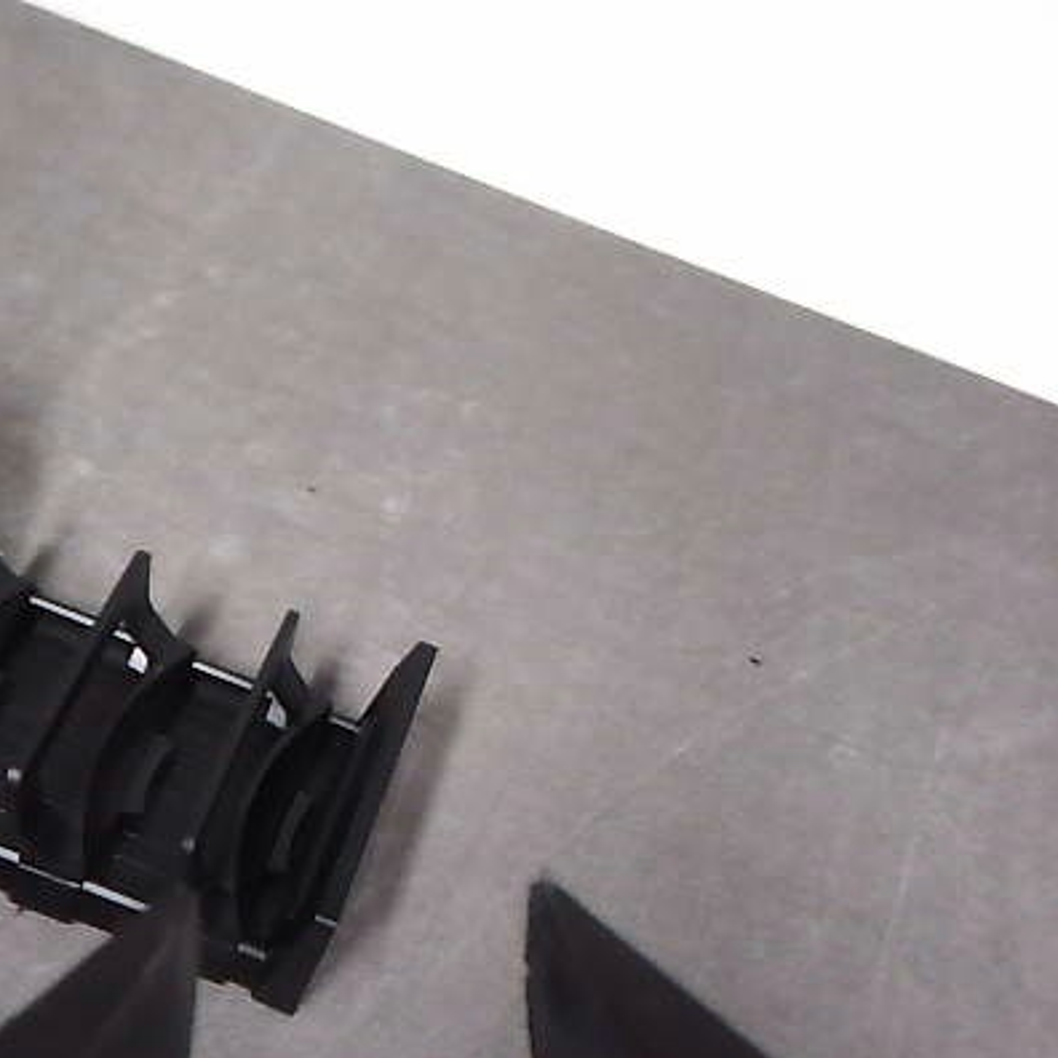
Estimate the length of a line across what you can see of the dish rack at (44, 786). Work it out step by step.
Actual span: about 12.5 cm
Edge pixels: (30, 906), (149, 583)
Span in the image = sqrt((149 - 30)^2 + (906 - 583)^2) = 344 px
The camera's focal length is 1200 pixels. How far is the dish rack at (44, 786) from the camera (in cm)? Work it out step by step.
Distance = focal length * actual span / span in the image = 1200 * 12.5 / 344 = 43.6 cm
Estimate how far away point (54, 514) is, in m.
0.530
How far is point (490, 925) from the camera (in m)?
0.464
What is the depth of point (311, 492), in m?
0.570
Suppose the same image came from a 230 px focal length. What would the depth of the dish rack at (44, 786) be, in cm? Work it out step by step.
Distance = focal length * actual span / span in the image = 230 * 12.5 / 344 = 8.4 cm
